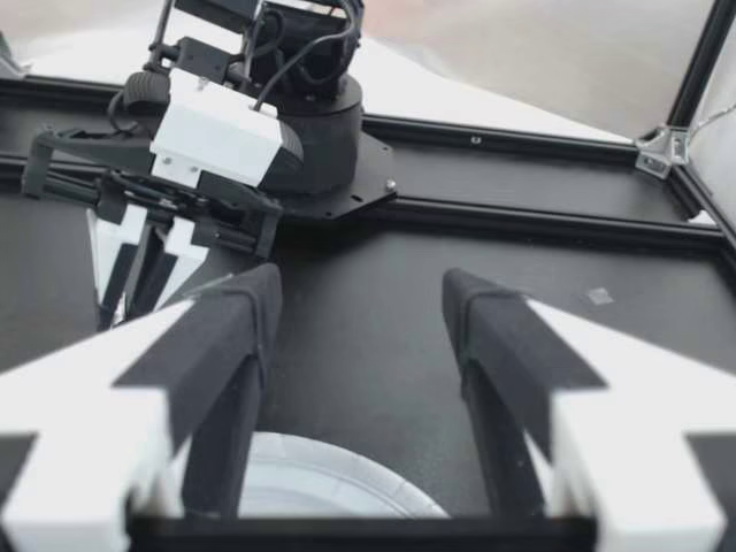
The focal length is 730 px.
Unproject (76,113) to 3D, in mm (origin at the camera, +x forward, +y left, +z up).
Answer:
(736, 290, 175)

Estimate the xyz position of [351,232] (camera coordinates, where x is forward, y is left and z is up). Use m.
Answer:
(0.651, 0.012, 0.048)

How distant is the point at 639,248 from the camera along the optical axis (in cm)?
70.5

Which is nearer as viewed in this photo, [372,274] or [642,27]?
[372,274]

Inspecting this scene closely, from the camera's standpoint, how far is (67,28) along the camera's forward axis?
784 millimetres

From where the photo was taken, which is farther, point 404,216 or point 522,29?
point 522,29

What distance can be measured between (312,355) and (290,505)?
0.424 ft

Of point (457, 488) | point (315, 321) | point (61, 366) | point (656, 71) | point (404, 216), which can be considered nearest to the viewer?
point (61, 366)

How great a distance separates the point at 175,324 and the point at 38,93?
2.449 ft

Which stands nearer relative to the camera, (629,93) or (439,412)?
(439,412)

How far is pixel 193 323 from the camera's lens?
0.092m

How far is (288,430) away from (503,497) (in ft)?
1.185

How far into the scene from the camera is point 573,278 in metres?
0.644

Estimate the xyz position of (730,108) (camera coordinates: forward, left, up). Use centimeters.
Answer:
(72.1, -36.1, 17.6)

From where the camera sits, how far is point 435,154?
2.589 ft

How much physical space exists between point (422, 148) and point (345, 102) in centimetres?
21.5

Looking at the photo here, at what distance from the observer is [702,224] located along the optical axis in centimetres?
71.2

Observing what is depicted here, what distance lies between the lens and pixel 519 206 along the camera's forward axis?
0.702 m

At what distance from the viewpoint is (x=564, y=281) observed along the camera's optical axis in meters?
0.640

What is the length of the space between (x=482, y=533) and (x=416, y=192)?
661mm

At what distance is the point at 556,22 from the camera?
0.834 meters

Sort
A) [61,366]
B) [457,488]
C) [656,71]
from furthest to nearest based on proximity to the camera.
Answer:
[656,71] → [457,488] → [61,366]

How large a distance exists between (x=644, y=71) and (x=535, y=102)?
12.9 centimetres
